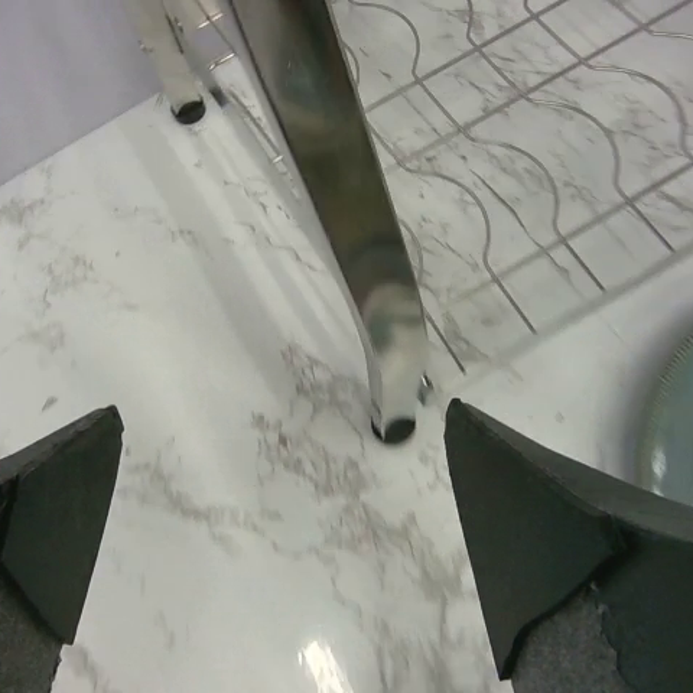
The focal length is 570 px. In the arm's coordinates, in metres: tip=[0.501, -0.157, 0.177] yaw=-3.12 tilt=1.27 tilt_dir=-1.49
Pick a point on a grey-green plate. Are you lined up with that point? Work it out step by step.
Grey-green plate: at (690, 436)
Where the gripper would land if it went straight down: (344, 497)
Error right in the picture: about 0.173 m
Error up in the picture: about 0.024 m
Picture right, in the arm's axes = (cos(yaw), sin(yaw)) = (cos(-3.12), sin(-3.12)) = (-1.000, -0.022)
Picture up, in the arm's axes = (-sin(yaw), cos(yaw)) = (0.022, -1.000)
Move = error right * picture right + error up * picture up = 0.173 * (-1.000, -0.022) + 0.024 * (0.022, -1.000) = (-0.172, -0.028) m
Target = tip + move = (0.501, -0.157) + (-0.172, -0.028) = (0.329, -0.185) m
Distance to move = sqrt((-0.172)^2 + (-0.028)^2) = 0.174 m
Lined up (within 0.02 m)? 0.174 >= 0.02, so no
